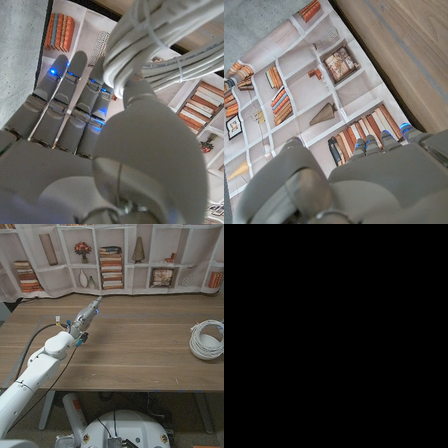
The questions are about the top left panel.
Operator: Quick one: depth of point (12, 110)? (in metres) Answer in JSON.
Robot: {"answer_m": 0.733}
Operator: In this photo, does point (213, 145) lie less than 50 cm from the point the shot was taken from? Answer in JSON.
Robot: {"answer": false}
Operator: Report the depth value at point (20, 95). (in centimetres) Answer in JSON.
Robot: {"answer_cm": 76.6}
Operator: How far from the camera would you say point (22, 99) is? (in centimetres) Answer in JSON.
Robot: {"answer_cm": 83.2}
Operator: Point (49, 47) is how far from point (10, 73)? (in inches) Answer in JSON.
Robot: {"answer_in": 10.1}
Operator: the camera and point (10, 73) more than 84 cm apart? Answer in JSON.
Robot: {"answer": false}
